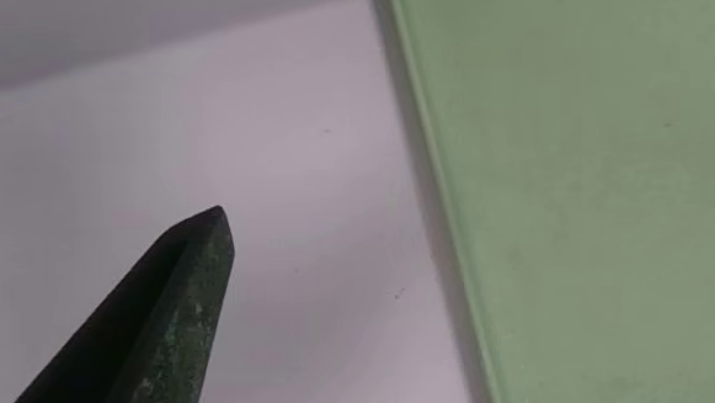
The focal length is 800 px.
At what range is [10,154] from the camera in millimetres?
297

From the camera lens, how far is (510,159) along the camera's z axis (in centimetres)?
26.9

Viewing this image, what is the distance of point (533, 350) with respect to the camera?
0.839ft

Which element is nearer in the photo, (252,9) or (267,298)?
(267,298)

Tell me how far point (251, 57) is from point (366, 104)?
0.044 m

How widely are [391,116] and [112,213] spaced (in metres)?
0.102

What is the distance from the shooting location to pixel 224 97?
11.42 inches

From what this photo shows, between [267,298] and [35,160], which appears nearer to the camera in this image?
[267,298]

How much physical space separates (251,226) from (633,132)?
0.135 m

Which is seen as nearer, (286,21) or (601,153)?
(601,153)

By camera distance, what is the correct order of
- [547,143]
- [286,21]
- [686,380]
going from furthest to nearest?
[286,21], [547,143], [686,380]

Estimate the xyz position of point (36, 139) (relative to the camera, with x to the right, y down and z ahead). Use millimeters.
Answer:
(-111, -21, 297)

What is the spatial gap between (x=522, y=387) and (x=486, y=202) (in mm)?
63

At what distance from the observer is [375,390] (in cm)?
26.3

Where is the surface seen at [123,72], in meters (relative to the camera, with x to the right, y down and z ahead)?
(-0.081, -0.045, 0.297)

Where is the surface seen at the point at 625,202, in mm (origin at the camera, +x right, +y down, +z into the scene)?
(91, 0, 260)

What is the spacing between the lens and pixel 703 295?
0.251m

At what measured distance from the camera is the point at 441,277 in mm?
267

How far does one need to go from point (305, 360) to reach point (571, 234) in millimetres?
99

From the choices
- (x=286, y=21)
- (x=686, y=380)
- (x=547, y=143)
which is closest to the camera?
(x=686, y=380)

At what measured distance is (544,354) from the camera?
25.5 centimetres

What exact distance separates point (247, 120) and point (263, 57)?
23mm

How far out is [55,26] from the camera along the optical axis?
0.304m
